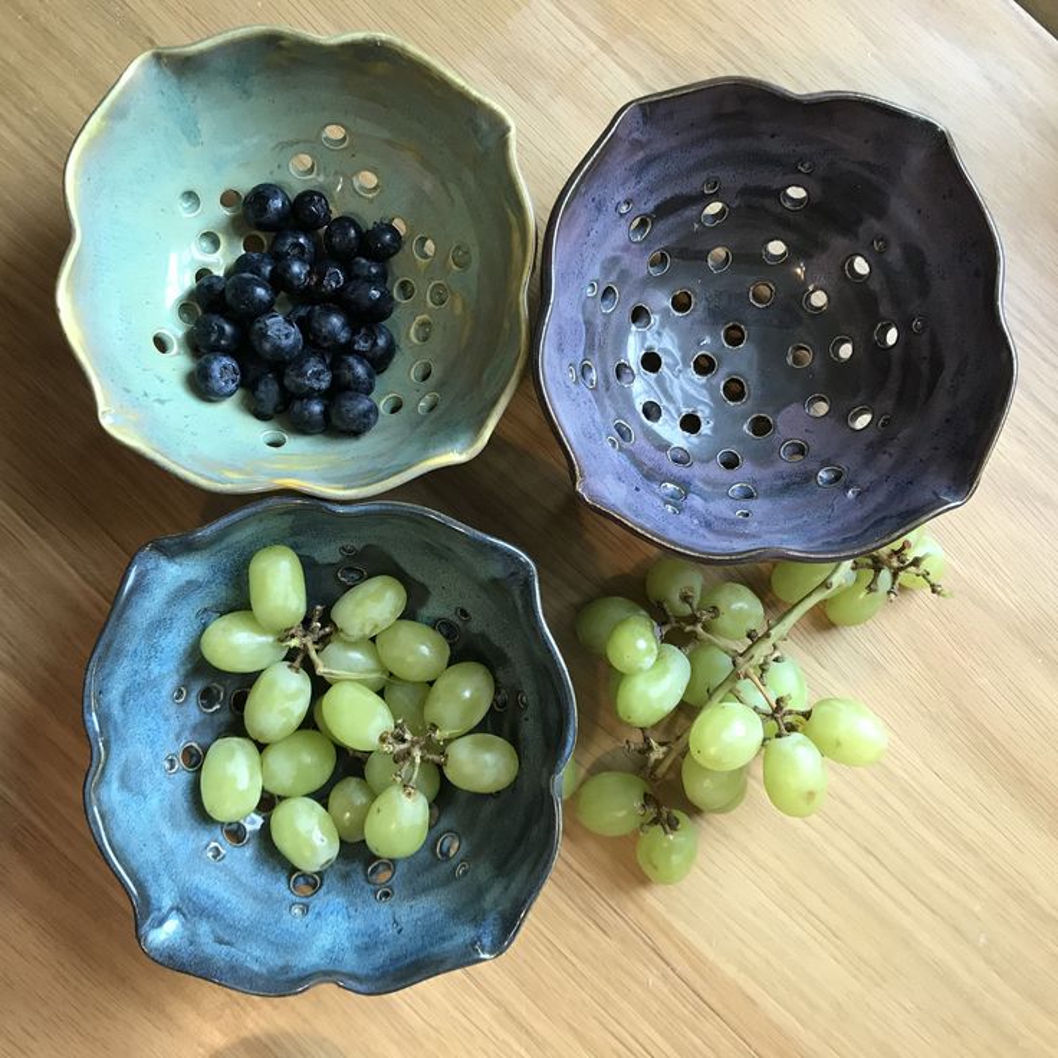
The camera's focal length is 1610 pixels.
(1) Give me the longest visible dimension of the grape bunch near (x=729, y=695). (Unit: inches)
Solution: 5.6
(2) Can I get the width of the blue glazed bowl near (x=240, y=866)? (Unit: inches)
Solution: 6.0
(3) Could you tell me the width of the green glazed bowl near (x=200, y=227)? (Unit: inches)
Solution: 5.8
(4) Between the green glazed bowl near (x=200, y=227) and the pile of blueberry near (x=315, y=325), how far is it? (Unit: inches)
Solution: 2.1
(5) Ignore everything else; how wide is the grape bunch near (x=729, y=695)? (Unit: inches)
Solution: 3.5
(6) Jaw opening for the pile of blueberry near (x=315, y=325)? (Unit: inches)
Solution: 2.8
